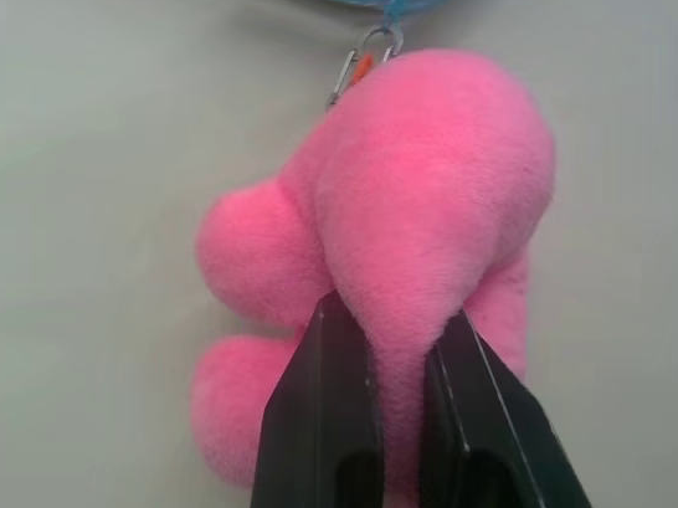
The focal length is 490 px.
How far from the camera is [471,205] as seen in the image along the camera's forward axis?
2.91 inches

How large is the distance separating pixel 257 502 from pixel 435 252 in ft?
0.130

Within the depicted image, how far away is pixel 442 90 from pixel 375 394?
0.169 ft

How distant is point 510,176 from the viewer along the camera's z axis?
78 mm

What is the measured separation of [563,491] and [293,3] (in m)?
0.169

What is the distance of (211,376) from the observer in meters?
0.096

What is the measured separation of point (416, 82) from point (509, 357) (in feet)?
0.167

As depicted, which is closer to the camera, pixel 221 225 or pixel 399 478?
pixel 399 478

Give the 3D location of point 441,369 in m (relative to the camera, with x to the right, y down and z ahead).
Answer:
(0.013, 0.015, 0.063)

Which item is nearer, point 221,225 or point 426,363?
point 426,363

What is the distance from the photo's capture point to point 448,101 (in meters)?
0.081

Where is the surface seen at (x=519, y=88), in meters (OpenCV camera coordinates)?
(0.032, -0.030, 0.089)

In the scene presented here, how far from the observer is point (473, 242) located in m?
0.074

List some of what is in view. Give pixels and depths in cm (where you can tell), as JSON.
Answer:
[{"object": "plush", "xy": [411, 250], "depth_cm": 7.0}, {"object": "small metal clip", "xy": [345, 75]}]

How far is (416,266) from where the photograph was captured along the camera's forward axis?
6.9 cm

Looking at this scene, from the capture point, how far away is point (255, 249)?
0.311 ft

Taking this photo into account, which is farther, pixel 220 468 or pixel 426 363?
pixel 220 468

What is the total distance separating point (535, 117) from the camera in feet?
0.286
